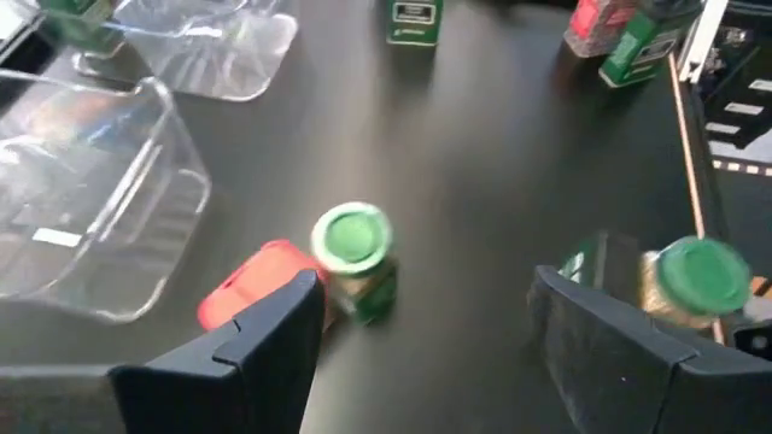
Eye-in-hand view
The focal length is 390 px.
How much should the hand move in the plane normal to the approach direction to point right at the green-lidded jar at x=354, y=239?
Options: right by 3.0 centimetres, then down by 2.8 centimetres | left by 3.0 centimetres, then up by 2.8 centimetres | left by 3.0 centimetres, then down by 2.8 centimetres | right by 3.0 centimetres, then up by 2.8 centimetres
left by 3.0 centimetres, then down by 2.8 centimetres
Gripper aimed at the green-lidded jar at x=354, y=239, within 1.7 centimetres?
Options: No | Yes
No
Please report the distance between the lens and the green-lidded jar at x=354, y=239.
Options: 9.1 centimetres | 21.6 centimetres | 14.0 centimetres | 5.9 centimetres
21.6 centimetres
